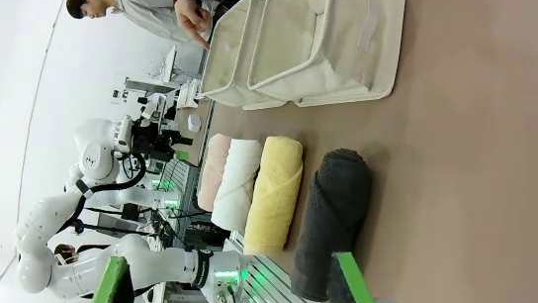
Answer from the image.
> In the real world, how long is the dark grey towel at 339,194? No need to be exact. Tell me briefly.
The real-world length of the dark grey towel at 339,194 comes to approximately 0.21 m.
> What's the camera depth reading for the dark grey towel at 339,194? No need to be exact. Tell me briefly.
Along the camera's viewing axis, the dark grey towel at 339,194 is 0.46 m out.
